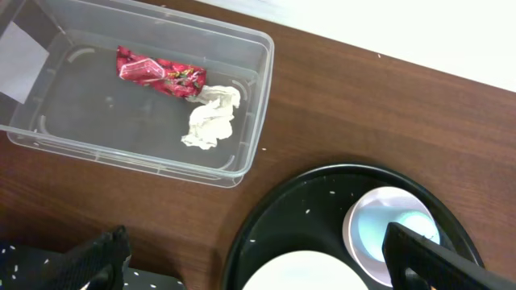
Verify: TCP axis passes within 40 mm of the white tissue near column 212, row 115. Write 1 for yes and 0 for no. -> 0
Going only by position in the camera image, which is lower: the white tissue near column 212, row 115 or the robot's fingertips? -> The robot's fingertips
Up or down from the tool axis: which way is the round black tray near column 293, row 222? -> Down
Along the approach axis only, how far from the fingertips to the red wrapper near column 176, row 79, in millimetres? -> 314 mm
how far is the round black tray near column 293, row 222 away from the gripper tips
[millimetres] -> 283 mm
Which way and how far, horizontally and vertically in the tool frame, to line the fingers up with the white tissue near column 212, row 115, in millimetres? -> Left by 65 mm, down by 51 mm
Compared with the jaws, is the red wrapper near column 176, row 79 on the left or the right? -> Left
